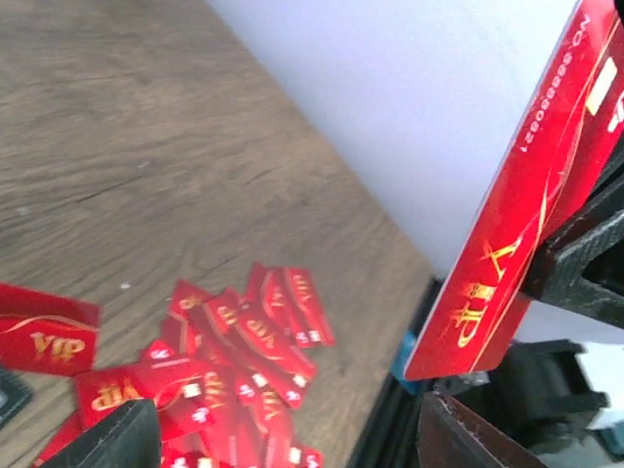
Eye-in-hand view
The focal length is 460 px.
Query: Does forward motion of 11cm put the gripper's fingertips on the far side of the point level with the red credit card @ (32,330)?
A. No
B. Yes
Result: A
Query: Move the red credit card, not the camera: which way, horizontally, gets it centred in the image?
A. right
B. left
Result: A
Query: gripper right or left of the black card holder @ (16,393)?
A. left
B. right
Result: B
